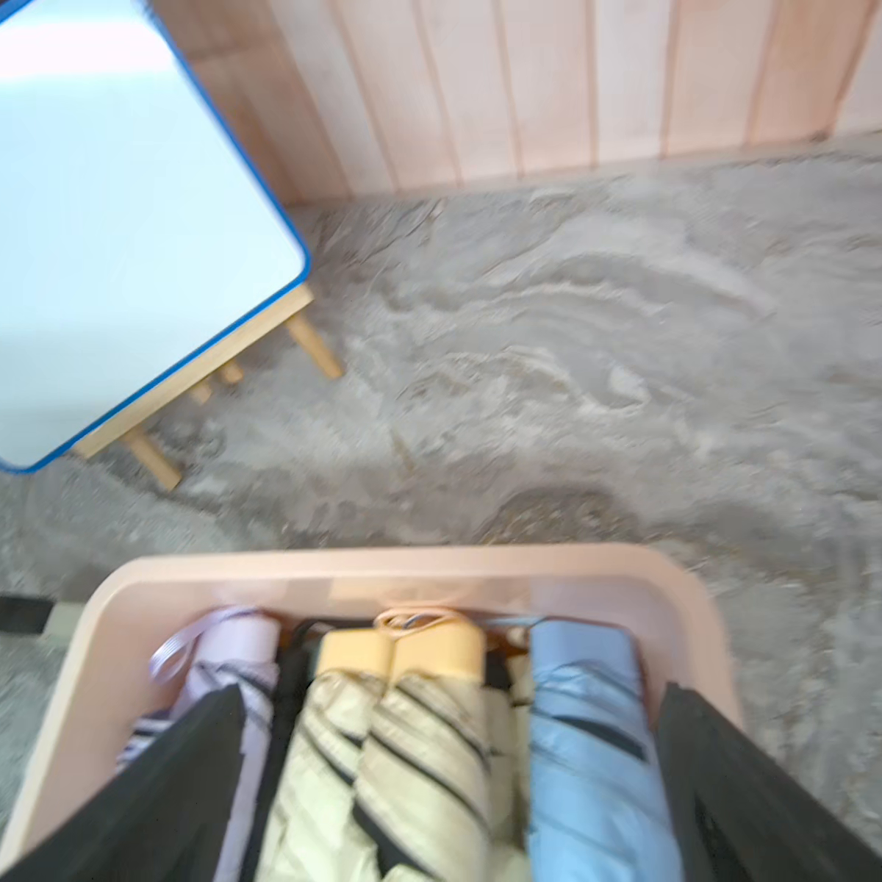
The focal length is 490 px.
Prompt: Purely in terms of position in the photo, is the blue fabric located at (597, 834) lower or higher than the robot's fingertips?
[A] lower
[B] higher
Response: A

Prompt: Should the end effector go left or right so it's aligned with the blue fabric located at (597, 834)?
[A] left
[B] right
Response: B

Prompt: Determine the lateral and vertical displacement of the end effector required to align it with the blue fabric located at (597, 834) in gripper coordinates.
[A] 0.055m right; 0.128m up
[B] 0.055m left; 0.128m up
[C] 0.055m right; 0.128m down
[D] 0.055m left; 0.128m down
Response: C

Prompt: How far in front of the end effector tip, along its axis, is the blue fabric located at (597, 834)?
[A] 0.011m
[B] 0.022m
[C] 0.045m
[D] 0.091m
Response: C

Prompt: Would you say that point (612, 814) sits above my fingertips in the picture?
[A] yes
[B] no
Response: B

